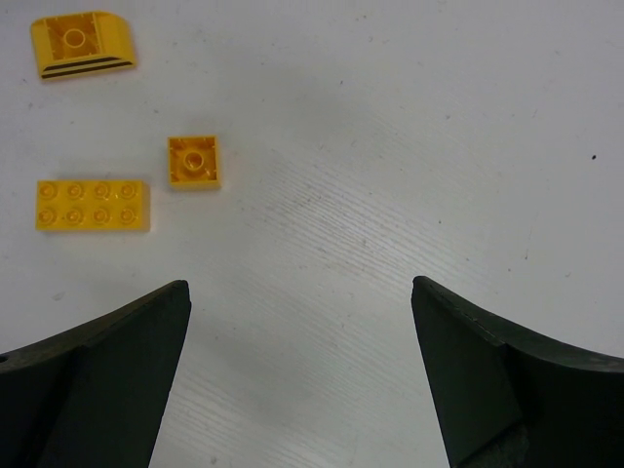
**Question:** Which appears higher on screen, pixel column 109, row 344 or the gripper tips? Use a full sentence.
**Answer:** In the picture, the gripper tips appear higher than pixel column 109, row 344.

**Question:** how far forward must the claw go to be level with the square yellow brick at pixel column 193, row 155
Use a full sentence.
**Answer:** Along where the gripper points, the separation between its tips and the square yellow brick at pixel column 193, row 155 is 4.9 in.

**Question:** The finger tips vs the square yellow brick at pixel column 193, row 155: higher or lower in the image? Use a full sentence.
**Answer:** The finger tips are lower in the image.

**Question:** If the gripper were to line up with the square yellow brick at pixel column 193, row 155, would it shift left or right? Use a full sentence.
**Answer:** In this image, the square yellow brick at pixel column 193, row 155 sits on the gripper's left.

